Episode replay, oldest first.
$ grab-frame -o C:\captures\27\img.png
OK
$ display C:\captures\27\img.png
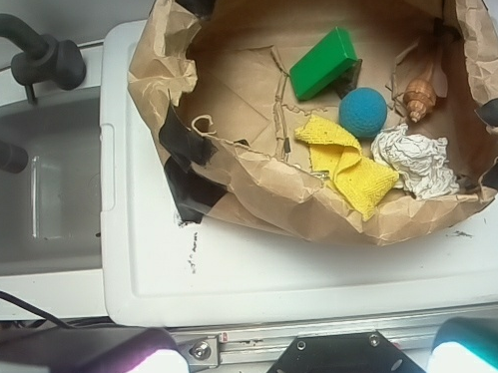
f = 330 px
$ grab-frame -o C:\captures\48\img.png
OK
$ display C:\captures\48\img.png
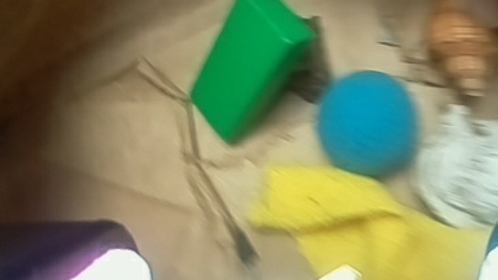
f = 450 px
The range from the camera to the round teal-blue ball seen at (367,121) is 0.169 metres.
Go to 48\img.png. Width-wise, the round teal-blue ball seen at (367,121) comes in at 0.040 metres.
